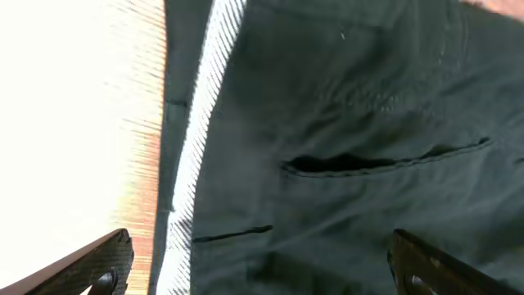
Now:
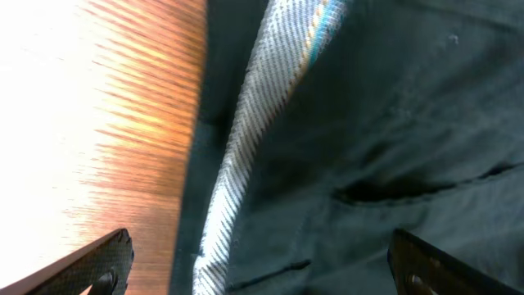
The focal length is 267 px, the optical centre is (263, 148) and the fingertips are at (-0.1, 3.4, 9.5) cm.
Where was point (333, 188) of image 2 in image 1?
[280, 160]
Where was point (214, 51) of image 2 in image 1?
[173, 48]
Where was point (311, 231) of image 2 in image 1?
[267, 198]
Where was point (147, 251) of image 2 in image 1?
[136, 212]
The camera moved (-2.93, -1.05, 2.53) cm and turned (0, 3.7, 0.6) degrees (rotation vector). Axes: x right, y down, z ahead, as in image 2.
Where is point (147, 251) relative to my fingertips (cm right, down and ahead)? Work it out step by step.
Same point in image 1: (136, 212)
Lens distortion: small
Without the rotation = (136, 212) rotated by (0, -3.7, -0.6) degrees = (115, 216)
Shift in y = 216 - 251 = -35 px
Pixels from centre = 216 - 148 = 68 px
Depth = (focal length × move down - pixels from centre × move ahead) / shift = (267 × (-1.05) - 68 × 2.53) / (-35) = (-280.35 - 172.04) / (-35) = -452.39 / (-35) = 12.9 cm
Right of the camera = (x - centre x) × depth / focal length = (147 - 263) × 12.9 / 267 = -5.6 cm
Down from the camera = (y - centre y) × depth / focal length = (251 - 148) × 12.9 / 267 = 5.0 cm
From the fingertips = (right, down, depth) - fingertips = (-5.6, 5.0, 12.9) - (-0.1, 3.4, 9.5) = (-5.5, 1.6, 3.4) cm
Between the fingers? no
